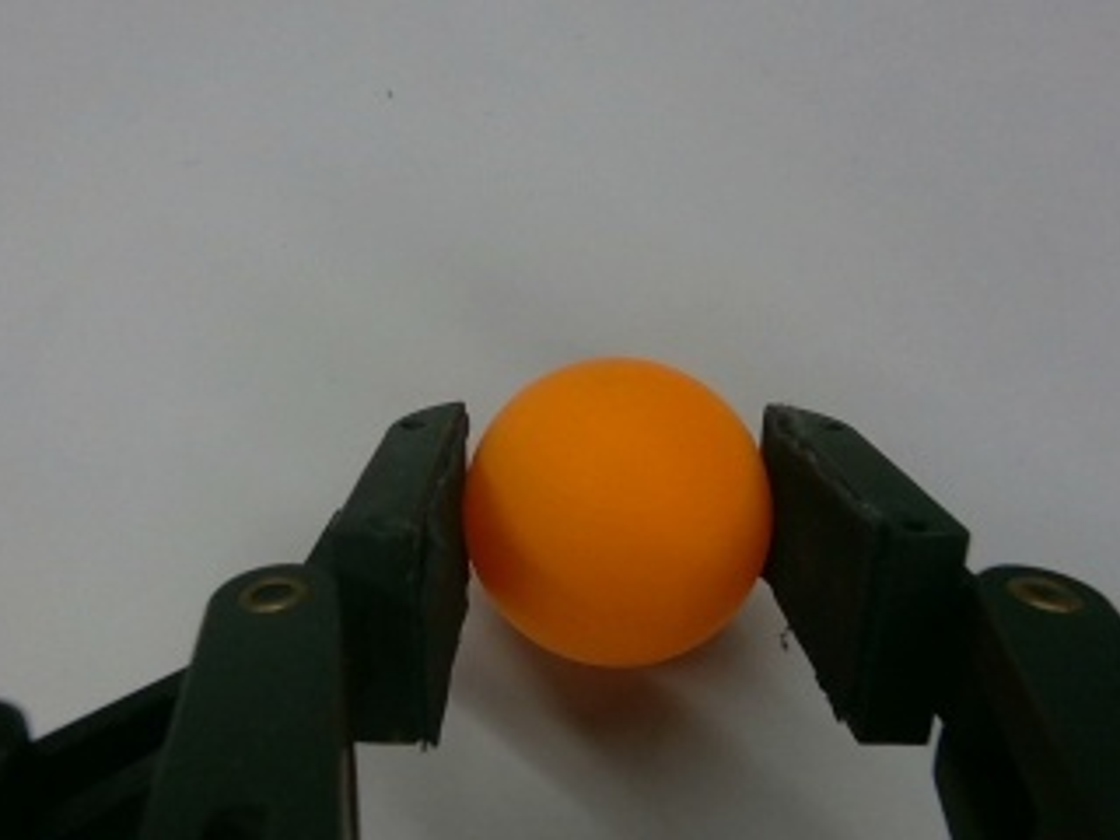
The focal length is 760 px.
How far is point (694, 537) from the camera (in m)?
0.08
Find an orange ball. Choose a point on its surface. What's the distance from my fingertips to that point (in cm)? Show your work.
Where the fingertips would meet: at (612, 463), depth ≈ 11.2 cm
Orange ball: at (617, 484), depth ≈ 7.7 cm
Forward = object depth − fingertip depth = 7.7 − 11.2 = -3.5 cm
Right of the fingertips ≈ -0.2 cm
Down from the fingertips ≈ 0.0 cm
Distance = √(forward² + right² + down²) = √((-3.5)² + (-0.2)² + 0.0²) = 3.5 cm
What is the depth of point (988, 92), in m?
0.17
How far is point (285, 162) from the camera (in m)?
0.16
